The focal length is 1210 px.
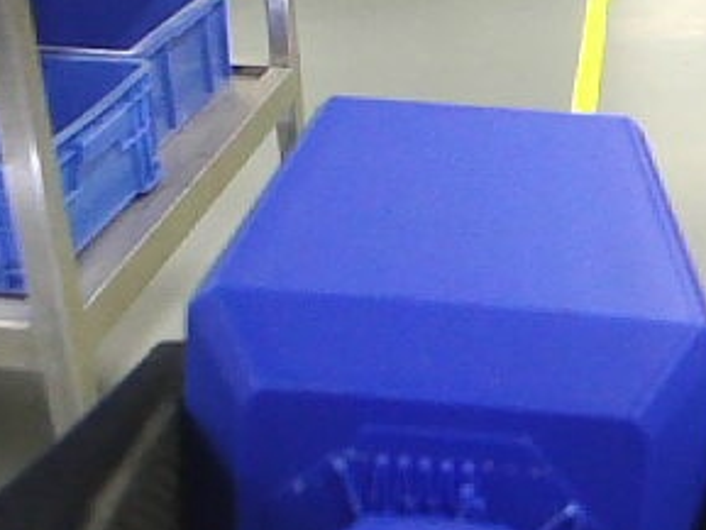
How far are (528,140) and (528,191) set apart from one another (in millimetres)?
14

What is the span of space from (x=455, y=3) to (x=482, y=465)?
3367 millimetres

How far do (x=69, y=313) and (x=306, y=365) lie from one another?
4.139 feet

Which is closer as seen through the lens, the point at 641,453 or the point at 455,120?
the point at 641,453

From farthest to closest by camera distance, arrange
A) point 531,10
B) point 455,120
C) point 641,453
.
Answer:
1. point 531,10
2. point 455,120
3. point 641,453

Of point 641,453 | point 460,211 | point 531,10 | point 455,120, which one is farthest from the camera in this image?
point 531,10

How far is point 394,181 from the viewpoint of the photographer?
0.122m

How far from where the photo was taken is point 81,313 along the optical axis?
134.6cm

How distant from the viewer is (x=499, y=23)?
10.521ft

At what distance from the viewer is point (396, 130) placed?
0.137 metres

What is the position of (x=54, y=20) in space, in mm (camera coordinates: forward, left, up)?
(1969, 476, 393)

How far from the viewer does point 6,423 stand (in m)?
1.862

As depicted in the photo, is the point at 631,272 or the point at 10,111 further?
the point at 10,111

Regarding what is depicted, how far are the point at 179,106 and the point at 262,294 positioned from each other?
5.502 feet

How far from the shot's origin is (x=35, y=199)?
124.7cm

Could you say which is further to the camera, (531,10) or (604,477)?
(531,10)

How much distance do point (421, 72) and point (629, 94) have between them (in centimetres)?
51.4

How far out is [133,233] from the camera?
1519 millimetres

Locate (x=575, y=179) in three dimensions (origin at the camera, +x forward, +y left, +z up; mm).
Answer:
(122, -23, 9)

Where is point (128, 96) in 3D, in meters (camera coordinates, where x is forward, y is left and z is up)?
(1.535, 0.280, 0.211)

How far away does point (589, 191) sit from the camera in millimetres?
119

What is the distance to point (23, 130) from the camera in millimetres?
1211
